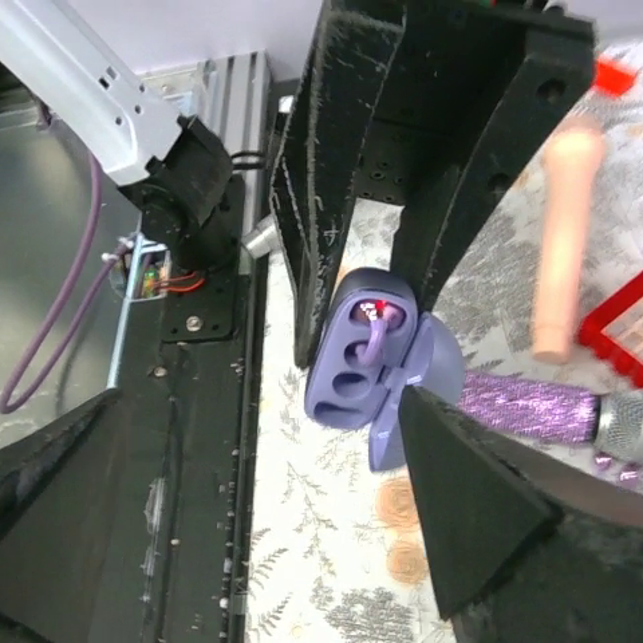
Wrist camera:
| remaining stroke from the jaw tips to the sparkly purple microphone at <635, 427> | 11 cm |
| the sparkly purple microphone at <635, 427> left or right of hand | right |
